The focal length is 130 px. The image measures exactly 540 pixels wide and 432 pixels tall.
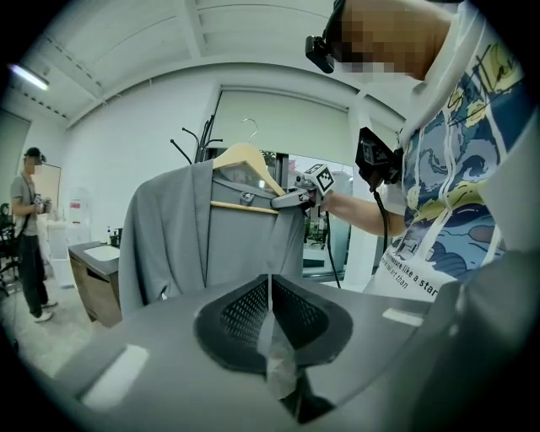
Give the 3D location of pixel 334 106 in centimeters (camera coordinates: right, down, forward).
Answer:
(76.0, -128.1, 114.7)

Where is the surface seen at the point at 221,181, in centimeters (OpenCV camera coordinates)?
(-11.6, -7.8, 28.8)

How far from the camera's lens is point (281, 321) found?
8.8 centimetres

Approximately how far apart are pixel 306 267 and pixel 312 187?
4.206 feet

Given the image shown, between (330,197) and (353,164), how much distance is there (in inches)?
44.76

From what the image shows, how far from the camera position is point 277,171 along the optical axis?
3.851 ft

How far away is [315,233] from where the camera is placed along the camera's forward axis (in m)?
1.383

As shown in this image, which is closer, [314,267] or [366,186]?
[366,186]

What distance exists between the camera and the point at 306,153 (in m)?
1.129

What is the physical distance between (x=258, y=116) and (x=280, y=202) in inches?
48.18

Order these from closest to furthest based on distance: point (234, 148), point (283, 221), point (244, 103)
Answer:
point (234, 148) < point (283, 221) < point (244, 103)

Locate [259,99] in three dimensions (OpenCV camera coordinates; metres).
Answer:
(-0.116, -1.226, 1.087)

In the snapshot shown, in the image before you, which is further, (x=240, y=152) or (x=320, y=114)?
(x=320, y=114)

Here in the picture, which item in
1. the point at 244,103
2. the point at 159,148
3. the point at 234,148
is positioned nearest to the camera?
the point at 234,148

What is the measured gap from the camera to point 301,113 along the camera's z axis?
1.122m

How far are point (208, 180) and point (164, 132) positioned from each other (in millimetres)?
1216

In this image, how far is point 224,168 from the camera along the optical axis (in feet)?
0.939

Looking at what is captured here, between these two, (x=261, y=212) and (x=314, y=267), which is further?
(x=314, y=267)

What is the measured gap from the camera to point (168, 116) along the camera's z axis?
846mm

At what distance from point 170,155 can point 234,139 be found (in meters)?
0.600

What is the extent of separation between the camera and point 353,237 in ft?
3.687

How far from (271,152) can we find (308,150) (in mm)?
361

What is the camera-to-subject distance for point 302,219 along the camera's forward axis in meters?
0.378
